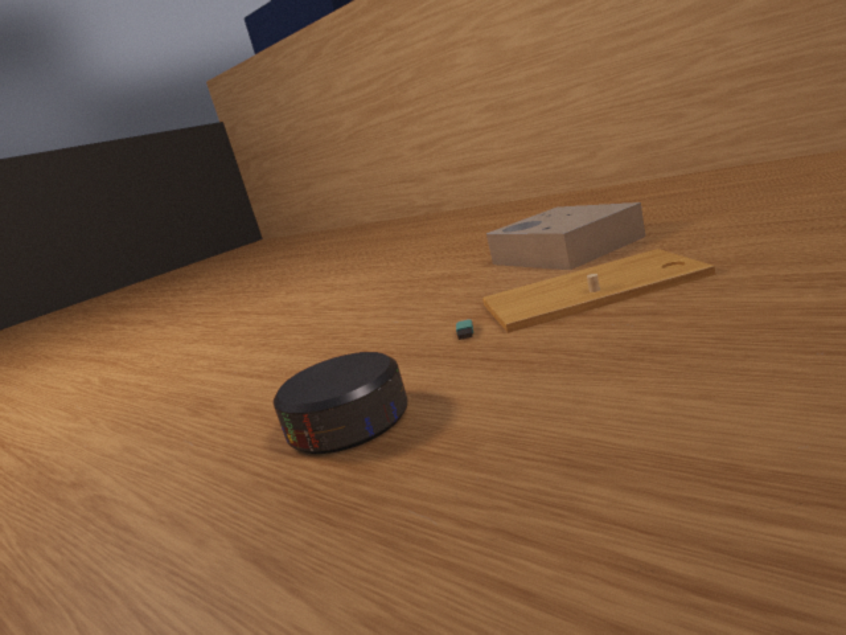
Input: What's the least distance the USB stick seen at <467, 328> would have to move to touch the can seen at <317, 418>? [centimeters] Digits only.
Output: 9.3
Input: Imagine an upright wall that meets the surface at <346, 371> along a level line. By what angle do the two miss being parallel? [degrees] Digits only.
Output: 90
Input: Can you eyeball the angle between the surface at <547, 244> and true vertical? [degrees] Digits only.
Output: 0
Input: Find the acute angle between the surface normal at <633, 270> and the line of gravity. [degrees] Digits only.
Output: 0
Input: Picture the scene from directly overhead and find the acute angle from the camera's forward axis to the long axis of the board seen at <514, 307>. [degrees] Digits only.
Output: 88
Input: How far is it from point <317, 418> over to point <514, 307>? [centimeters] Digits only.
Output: 23.0
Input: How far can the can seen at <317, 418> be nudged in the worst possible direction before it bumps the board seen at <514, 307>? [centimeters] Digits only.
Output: 11.6
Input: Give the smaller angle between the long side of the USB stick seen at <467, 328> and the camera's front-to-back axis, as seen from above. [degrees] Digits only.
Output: 8
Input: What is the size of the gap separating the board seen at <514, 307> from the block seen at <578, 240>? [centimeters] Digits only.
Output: 3.9
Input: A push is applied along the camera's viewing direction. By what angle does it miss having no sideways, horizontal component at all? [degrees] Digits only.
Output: 74
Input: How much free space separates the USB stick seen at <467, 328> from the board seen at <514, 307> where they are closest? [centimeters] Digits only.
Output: 2.2
